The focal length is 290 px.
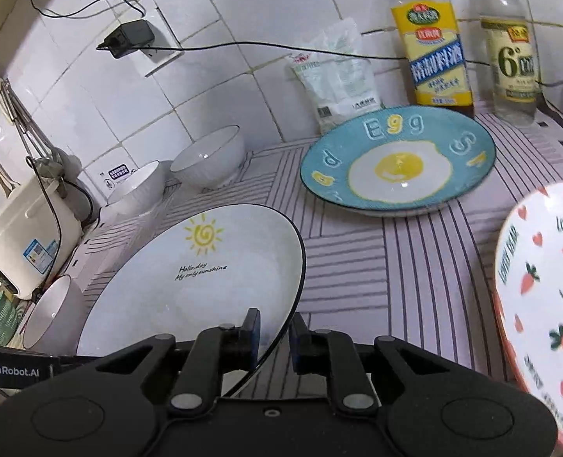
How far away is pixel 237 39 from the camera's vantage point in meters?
0.349

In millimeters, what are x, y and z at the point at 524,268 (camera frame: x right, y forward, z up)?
(153, 135, -21)

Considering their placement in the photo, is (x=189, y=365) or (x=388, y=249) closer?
(x=189, y=365)

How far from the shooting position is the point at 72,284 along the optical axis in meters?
0.287

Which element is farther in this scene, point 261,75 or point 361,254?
point 261,75

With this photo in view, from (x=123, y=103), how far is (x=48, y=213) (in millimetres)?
290

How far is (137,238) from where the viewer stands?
0.418m

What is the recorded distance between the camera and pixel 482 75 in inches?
11.73

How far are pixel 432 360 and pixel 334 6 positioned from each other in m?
0.403

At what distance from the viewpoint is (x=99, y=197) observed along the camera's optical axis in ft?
1.980

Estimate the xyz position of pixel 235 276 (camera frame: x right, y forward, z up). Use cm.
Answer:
(-3.2, 20.4, -3.4)

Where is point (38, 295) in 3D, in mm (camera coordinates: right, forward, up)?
(-503, 438, -127)

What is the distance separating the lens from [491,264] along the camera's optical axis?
0.162 metres

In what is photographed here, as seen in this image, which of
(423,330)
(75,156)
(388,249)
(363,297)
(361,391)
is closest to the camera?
(361,391)

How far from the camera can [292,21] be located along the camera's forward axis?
0.322m

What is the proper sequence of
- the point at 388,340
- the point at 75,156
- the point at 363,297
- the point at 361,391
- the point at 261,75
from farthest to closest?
1. the point at 75,156
2. the point at 261,75
3. the point at 363,297
4. the point at 388,340
5. the point at 361,391

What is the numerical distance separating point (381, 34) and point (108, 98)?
0.462m

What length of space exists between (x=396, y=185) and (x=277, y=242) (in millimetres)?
137

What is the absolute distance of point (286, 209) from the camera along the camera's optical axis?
305 millimetres

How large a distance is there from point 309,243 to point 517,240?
169mm

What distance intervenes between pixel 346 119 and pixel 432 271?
23.8cm

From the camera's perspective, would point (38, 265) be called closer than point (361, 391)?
No

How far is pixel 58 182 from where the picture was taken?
1.712 feet
